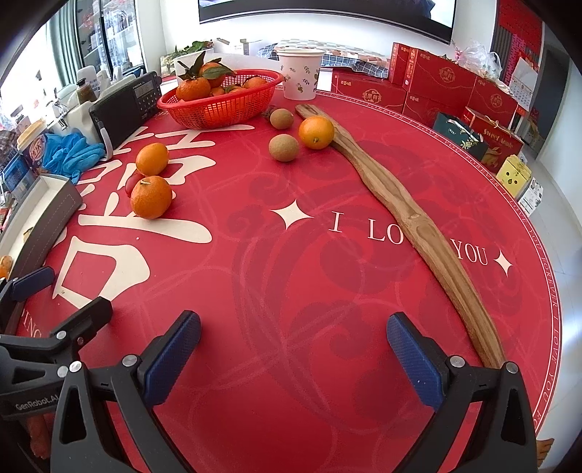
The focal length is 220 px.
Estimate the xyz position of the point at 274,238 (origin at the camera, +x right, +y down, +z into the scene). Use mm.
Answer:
(-12, -7, 145)

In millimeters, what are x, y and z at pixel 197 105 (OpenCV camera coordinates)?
(-101, -152, 187)

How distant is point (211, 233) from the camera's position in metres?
0.147

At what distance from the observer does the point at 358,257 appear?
0.451 feet

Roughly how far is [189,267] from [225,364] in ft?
0.213

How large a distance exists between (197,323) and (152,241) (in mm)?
79

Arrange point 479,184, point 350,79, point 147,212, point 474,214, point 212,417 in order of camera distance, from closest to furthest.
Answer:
point 212,417 → point 147,212 → point 474,214 → point 479,184 → point 350,79

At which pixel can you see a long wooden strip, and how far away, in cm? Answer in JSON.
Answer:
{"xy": [411, 215], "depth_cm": 14.8}

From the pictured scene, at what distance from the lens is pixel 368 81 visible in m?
0.945

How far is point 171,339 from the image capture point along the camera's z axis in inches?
3.16

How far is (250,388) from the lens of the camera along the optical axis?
0.310 ft

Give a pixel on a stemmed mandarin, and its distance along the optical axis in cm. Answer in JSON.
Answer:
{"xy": [151, 197], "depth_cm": 13.8}

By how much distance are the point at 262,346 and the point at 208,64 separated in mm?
331

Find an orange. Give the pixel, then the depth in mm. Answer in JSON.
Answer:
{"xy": [152, 158], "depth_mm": 169}

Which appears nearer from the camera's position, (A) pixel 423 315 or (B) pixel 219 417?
(B) pixel 219 417

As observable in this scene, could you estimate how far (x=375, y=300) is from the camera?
121 mm

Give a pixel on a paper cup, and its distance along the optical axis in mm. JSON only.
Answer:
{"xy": [300, 75], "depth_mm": 256}

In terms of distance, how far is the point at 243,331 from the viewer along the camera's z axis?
111mm

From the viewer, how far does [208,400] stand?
89 millimetres

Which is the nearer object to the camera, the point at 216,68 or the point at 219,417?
the point at 219,417
